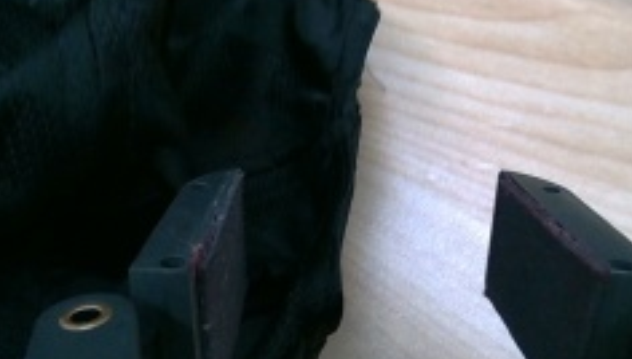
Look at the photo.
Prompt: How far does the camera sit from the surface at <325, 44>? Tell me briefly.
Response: In this image, the depth of the surface at <325, 44> is roughly 6.5 in.

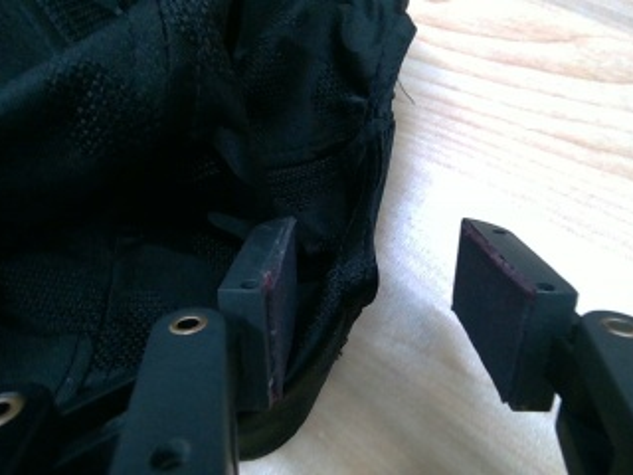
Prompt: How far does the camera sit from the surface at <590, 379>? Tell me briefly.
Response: In this image, the depth of the surface at <590, 379> is roughly 2.3 in.

